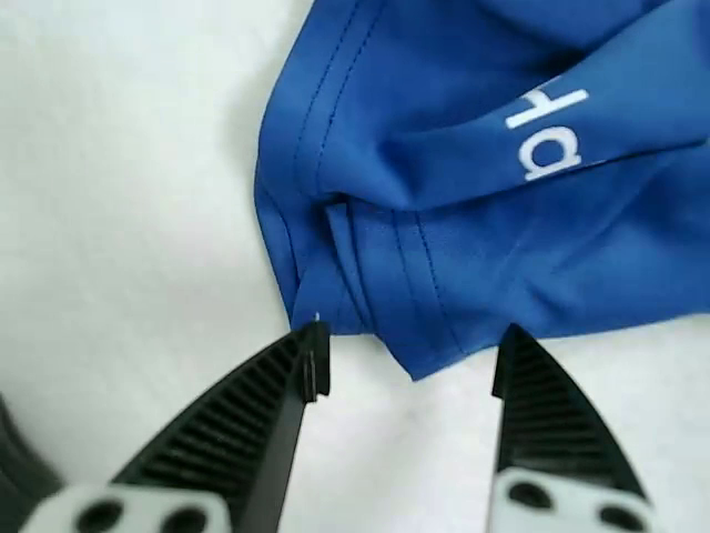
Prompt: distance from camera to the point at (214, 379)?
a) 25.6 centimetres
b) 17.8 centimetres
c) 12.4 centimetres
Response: b)

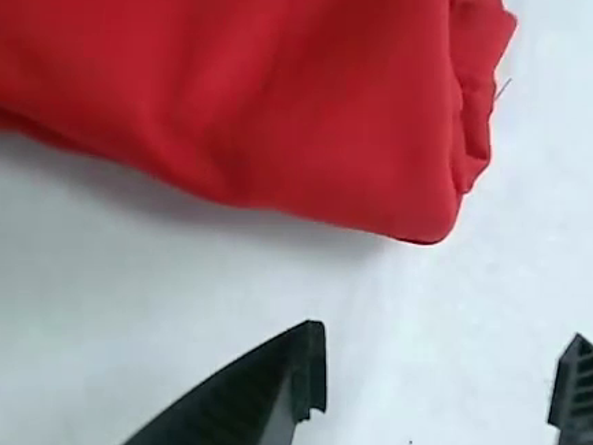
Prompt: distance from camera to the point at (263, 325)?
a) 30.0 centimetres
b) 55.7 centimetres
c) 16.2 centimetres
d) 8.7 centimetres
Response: c)

